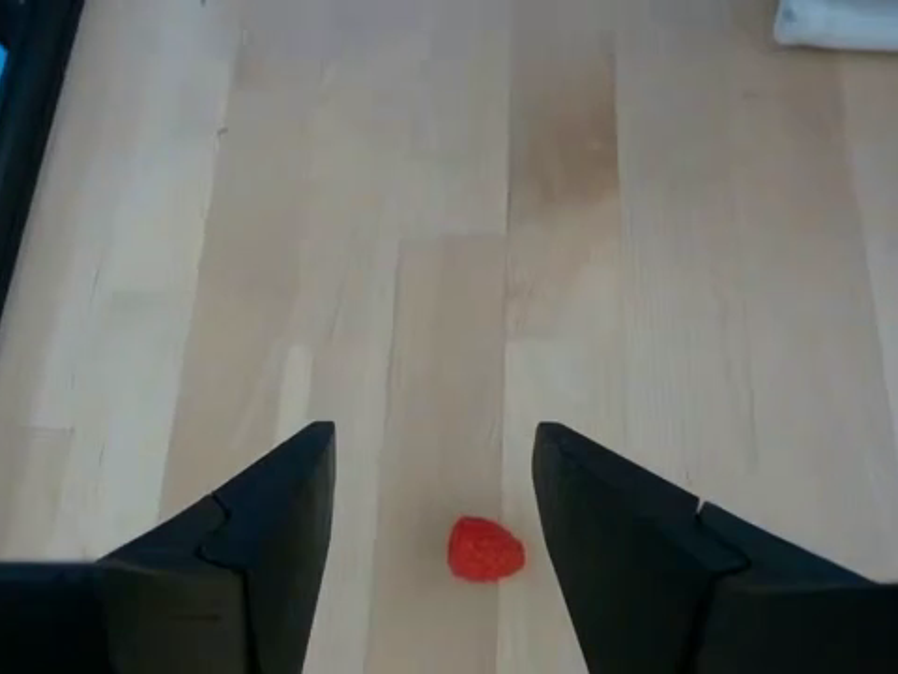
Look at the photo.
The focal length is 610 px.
gripper move to the lone red berry at (x=485, y=549) (L/R, U/D, F/B): 2.6 centimetres right, 8.5 centimetres down, 7.9 centimetres forward.
